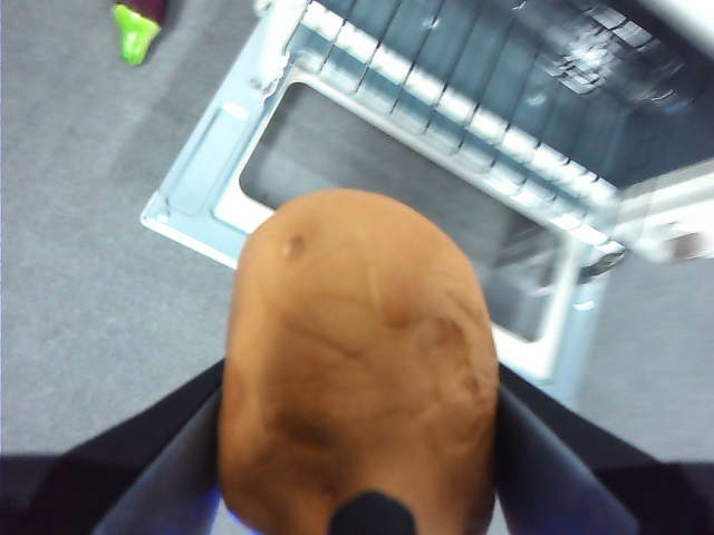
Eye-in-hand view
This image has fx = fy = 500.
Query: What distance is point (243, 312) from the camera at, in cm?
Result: 9.3 centimeters
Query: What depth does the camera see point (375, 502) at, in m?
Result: 0.074 meters
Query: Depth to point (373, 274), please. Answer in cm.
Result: 8.8 centimeters
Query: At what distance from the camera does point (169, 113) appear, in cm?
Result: 32.3 centimeters
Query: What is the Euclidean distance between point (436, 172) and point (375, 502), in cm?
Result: 32.8 centimeters
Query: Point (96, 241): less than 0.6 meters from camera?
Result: yep
